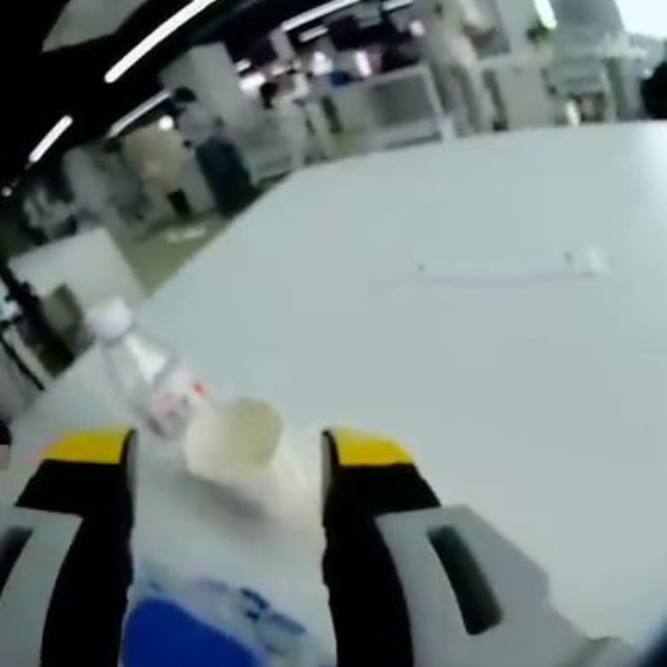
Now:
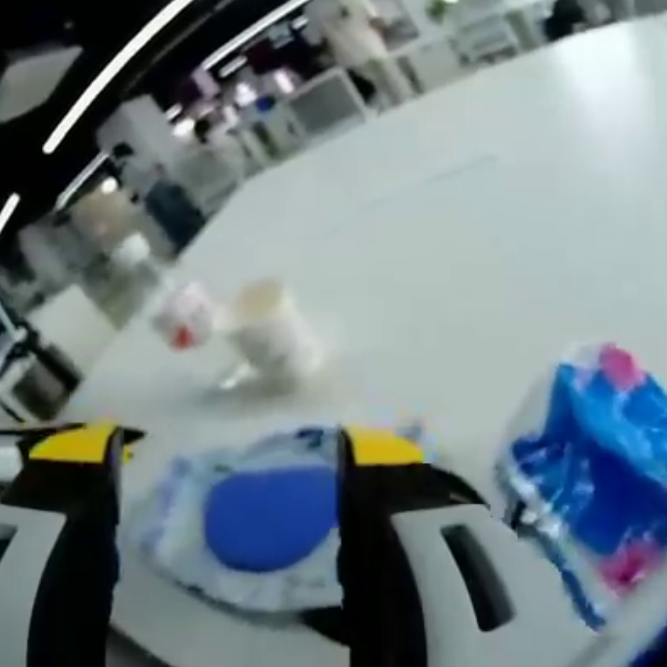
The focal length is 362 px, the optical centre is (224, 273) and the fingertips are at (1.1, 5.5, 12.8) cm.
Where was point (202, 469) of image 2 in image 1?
[140, 579]
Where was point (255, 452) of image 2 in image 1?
[194, 588]
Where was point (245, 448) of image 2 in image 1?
[185, 580]
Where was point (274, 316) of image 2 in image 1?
[255, 474]
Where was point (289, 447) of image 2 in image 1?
[229, 600]
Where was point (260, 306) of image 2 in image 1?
[246, 452]
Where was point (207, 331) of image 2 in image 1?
[182, 434]
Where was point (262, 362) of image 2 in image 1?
[232, 499]
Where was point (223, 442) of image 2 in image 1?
[168, 557]
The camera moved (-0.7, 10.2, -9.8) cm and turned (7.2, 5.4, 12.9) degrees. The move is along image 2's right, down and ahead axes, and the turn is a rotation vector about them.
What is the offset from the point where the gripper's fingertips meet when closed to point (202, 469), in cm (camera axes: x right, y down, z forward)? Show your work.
Match in image 1: (140, 579)
Lens distortion: too large to triangulate
Depth by eye ~ 25.3 cm
Right of the camera ~ -1.7 cm
Down from the camera ~ 15.3 cm
From the fingertips = (right, down, depth) - fingertips = (-1.7, 15.3, 25.3) - (1.1, 5.5, 12.8) = (-2.8, 9.8, 12.5) cm
If I closed now, would that point be between the fingertips? no
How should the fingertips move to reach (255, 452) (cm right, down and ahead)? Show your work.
Match in image 1: (194, 588)
Lens distortion: too large to triangulate
Depth by eye ~ 24.5 cm
Right of the camera ~ 2.3 cm
Down from the camera ~ 13.3 cm
From the fingertips = (right, down, depth) - fingertips = (2.3, 13.3, 24.5) - (1.1, 5.5, 12.8) = (1.2, 7.8, 11.7) cm
If I closed now, would that point be between the fingertips? no
